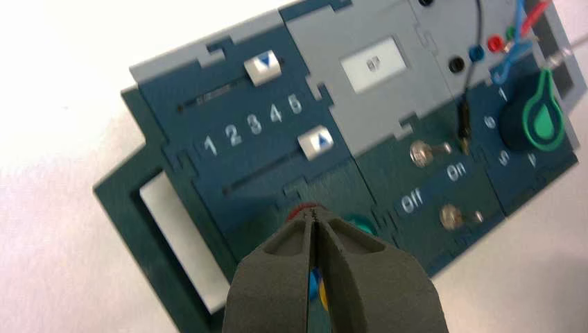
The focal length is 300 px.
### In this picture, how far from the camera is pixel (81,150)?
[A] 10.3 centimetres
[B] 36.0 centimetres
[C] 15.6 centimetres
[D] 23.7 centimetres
[D]

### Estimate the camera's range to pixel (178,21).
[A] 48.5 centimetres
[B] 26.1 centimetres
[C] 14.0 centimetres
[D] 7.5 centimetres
[B]

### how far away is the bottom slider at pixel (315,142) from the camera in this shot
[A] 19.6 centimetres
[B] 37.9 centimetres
[A]

